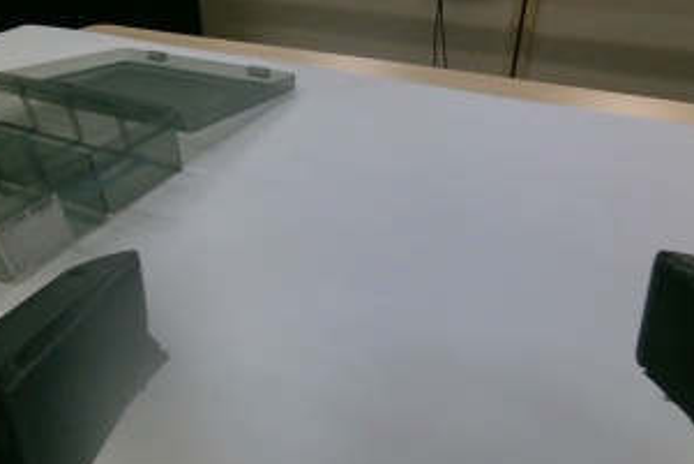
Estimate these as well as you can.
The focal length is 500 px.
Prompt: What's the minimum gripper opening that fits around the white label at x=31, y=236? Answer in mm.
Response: around 32 millimetres

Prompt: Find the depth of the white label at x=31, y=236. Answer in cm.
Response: around 23.6 centimetres

